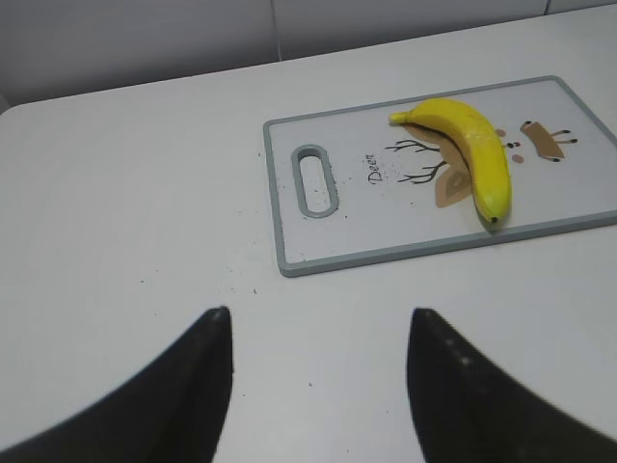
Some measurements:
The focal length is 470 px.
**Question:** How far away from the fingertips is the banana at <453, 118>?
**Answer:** ~43cm.

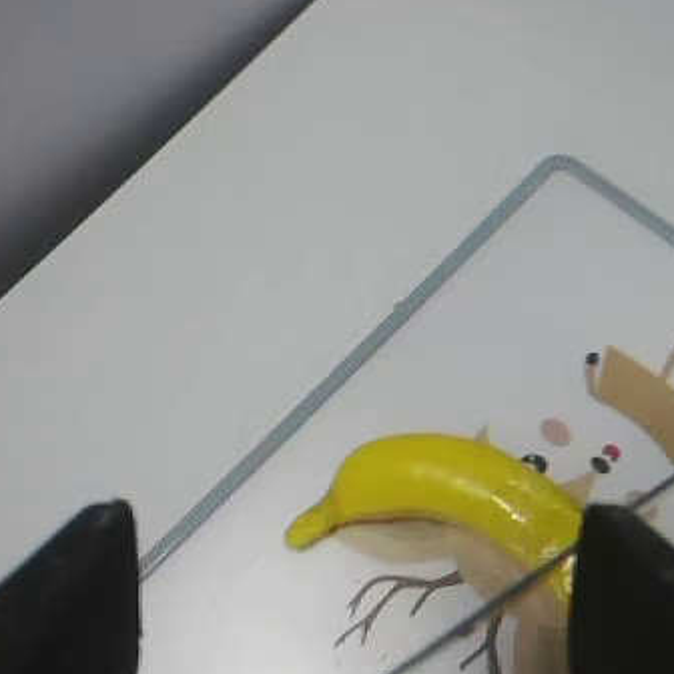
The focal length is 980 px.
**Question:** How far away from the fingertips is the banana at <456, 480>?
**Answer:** ~26cm.

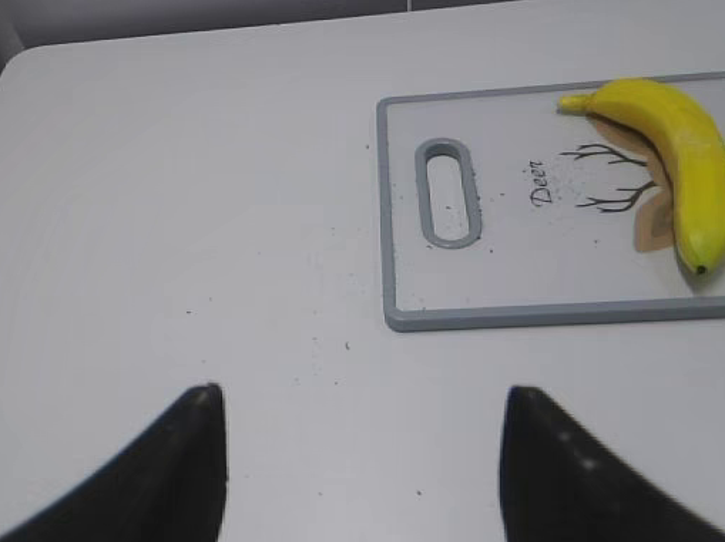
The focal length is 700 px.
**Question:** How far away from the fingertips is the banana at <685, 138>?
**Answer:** ~42cm.

